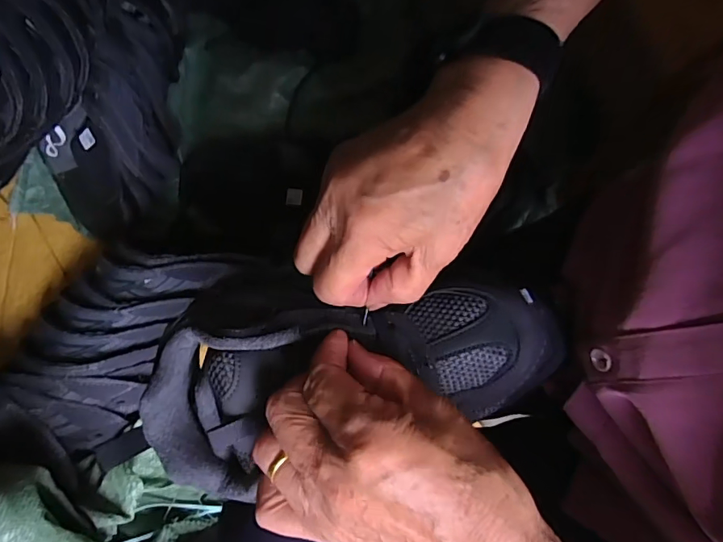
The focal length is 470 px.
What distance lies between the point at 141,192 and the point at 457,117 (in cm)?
61.3

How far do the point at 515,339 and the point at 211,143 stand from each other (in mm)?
619

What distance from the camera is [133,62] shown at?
26.76 inches

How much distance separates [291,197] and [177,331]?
533 mm

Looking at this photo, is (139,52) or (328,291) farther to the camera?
(139,52)

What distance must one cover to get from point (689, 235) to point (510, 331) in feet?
0.329

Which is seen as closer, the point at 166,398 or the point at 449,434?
the point at 449,434

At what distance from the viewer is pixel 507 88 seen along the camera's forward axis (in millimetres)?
225

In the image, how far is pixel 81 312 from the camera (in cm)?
58.8

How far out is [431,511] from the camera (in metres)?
0.196

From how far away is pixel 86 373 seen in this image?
0.594 meters

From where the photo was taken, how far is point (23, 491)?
1.394 feet

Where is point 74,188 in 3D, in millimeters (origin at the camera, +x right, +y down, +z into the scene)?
(-496, -143, 772)

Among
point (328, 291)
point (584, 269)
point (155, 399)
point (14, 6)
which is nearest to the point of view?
point (328, 291)

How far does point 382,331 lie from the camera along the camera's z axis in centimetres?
28.4

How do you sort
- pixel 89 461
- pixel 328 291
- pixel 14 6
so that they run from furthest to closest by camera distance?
pixel 89 461, pixel 14 6, pixel 328 291

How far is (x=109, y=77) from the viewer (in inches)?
26.02

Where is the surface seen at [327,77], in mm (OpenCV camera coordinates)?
(-65, -357, 859)

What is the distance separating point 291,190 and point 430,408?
616 millimetres

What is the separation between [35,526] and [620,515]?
0.489 meters

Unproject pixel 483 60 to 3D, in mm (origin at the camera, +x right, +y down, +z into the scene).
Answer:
(57, -100, 229)

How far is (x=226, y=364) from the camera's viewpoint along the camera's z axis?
254 millimetres

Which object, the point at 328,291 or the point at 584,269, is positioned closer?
the point at 328,291
